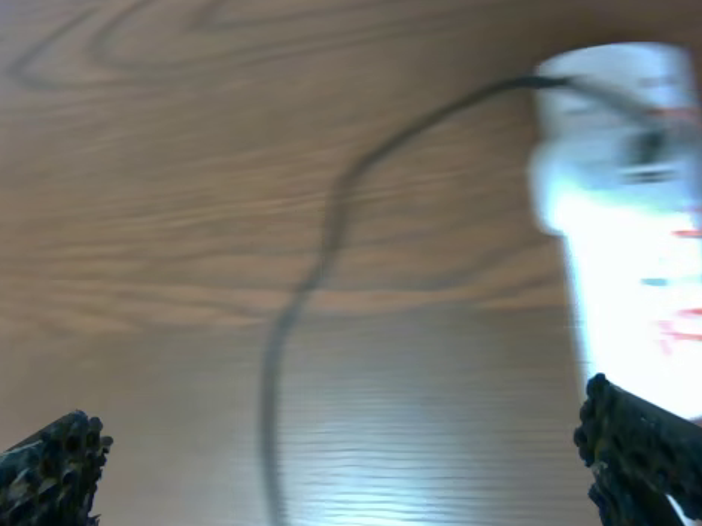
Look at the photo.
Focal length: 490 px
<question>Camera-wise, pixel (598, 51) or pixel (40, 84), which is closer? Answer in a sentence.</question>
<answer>Between pixel (598, 51) and pixel (40, 84), the lens is nearest to pixel (598, 51).</answer>
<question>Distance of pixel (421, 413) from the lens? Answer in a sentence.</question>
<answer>Pixel (421, 413) sits 310 mm from the camera.</answer>
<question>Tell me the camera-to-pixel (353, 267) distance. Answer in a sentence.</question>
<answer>Along the camera's viewing axis, pixel (353, 267) is 330 mm out.</answer>
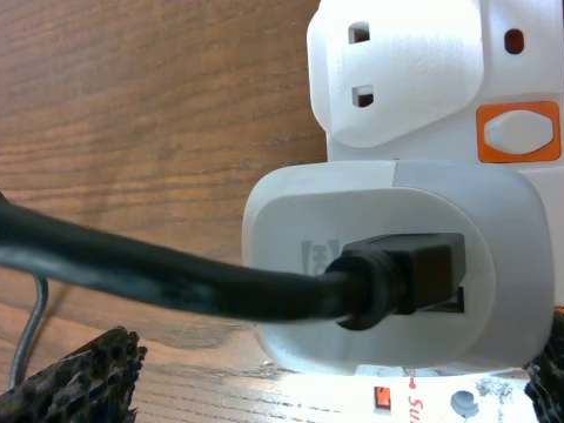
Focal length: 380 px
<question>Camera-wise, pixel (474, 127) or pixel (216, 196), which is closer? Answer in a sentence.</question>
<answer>Between pixel (474, 127) and pixel (216, 196), the lens is nearest to pixel (474, 127).</answer>
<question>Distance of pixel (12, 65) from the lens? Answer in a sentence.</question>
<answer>Pixel (12, 65) sits 216 mm from the camera.</answer>
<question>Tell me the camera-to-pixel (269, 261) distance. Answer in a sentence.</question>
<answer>Along the camera's viewing axis, pixel (269, 261) is 88 mm out.</answer>
